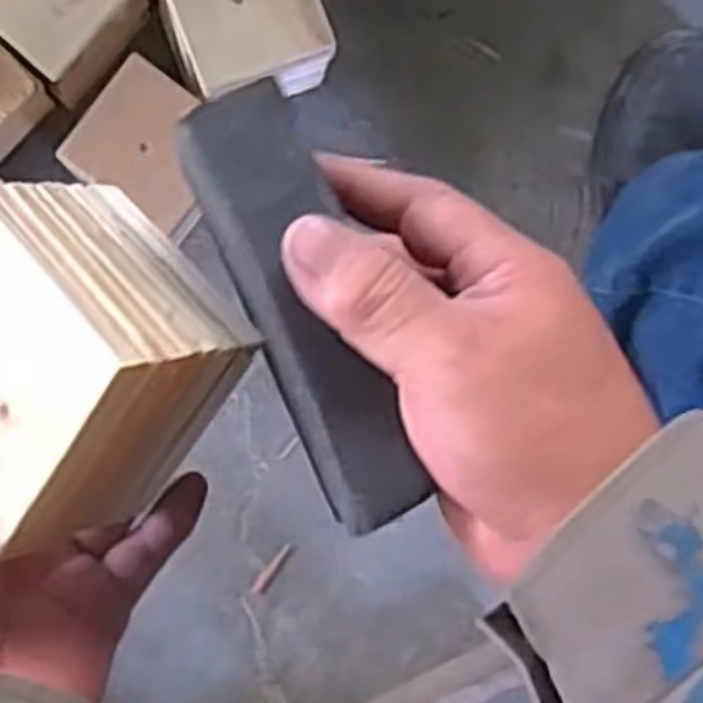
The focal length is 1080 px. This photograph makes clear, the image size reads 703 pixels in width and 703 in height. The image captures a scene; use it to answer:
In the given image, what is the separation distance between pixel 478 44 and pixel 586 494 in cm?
53.3

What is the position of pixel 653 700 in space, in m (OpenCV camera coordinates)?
(0.078, 0.093, 0.306)

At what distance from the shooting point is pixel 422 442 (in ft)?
1.069

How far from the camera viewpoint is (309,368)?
333 mm

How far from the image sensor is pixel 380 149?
0.767m

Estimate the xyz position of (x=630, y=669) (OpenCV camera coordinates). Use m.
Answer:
(0.074, 0.086, 0.312)

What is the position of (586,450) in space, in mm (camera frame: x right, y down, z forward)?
(62, 27, 310)

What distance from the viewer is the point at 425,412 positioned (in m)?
0.322

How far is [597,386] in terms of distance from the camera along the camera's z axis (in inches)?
12.48

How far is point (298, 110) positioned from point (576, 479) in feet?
1.702

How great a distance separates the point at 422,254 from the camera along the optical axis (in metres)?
0.358

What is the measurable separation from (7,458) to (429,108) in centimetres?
50.9

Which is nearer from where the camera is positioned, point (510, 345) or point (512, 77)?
point (510, 345)

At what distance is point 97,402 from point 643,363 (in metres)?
0.410

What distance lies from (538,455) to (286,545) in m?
0.471

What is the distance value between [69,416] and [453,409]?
0.112 meters

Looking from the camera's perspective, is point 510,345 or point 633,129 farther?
point 633,129

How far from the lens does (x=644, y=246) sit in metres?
0.638

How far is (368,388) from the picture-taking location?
0.330m

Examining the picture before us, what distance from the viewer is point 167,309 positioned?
13.44 inches
